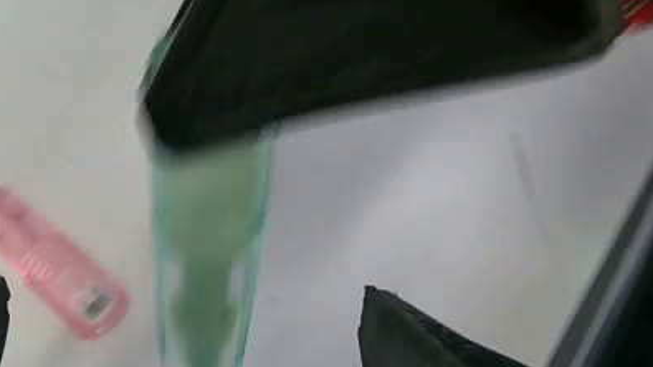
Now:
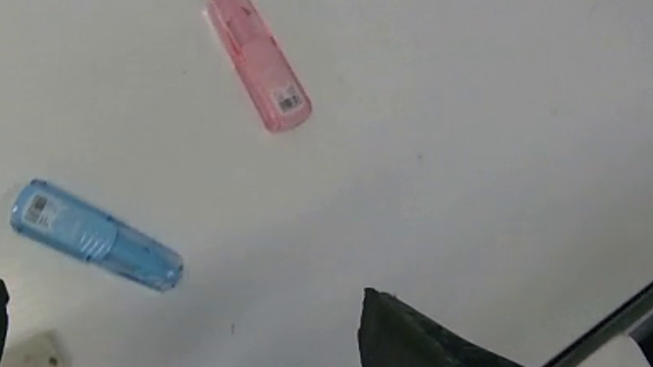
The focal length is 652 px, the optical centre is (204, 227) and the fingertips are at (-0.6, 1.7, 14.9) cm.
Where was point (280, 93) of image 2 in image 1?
[83, 298]
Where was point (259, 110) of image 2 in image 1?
[68, 321]
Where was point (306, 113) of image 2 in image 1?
[122, 307]
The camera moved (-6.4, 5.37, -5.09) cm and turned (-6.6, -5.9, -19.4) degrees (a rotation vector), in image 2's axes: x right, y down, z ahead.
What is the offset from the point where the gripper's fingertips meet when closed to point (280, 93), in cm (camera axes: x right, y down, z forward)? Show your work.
Same point in image 1: (83, 298)
Lens distortion: small
Without the rotation = (83, 298) rotated by (6.6, 5.9, 19.4) degrees = (147, 191)
Parallax in x = 147 - 280 = -133 px
Pixels from centre = 147 - 204 = -57 px
Depth = (focal length * move right - pixels from centre * move ahead) / parallax = (652 * (-6.4) - (-57) * (-5.09)) / (-133) = (-4172.8 - 290.13) / (-133) = -4462.93 / (-133) = 33.6 cm
Right of the camera = (x - centre x) * depth / focal length = (280 - 204) * 33.6 / 652 = 3.9 cm
Down from the camera = (y - centre y) * depth / focal length = (93 - 227) * 33.6 / 652 = -6.9 cm
From the fingertips = (right, down, depth) - fingertips = (3.9, -6.9, 33.6) - (-0.6, 1.7, 14.9) = (4.5, -8.6, 18.7) cm
If I closed now, would that point be between the fingertips? no
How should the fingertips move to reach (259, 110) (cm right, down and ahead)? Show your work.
Same point in image 1: (68, 321)
Lens distortion: small
Without the rotation = (68, 321) rotated by (6.6, 5.9, 19.4) degrees = (126, 208)
Parallax in x = 126 - 259 = -133 px
Pixels from centre = 126 - 204 = -78 px
Depth = (focal length * move right - pixels from centre * move ahead) / parallax = (652 * (-6.4) - (-78) * (-5.09)) / (-133) = (-4172.8 - 397.02) / (-133) = -4569.82 / (-133) = 34.4 cm
Right of the camera = (x - centre x) * depth / focal length = (259 - 204) * 34.4 / 652 = 2.9 cm
Down from the camera = (y - centre y) * depth / focal length = (110 - 227) * 34.4 / 652 = -6.2 cm
From the fingertips = (right, down, depth) - fingertips = (2.9, -6.2, 34.4) - (-0.6, 1.7, 14.9) = (3.5, -7.9, 19.5) cm
If I closed now, would that point be between the fingertips? no
